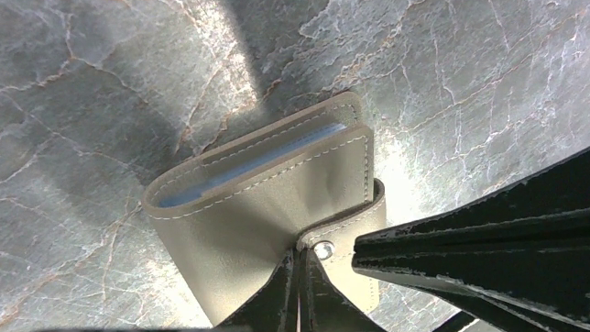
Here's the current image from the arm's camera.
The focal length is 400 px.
How far must I translate sideways so my jaws align with the small shiny metal snap? Round it. Say it as you would aloud.
Answer: right one centimetre
What's the sideways correction so the jaws line up with the card holder at (270,189)? Round it. Say it as you would aloud.
Answer: left one centimetre
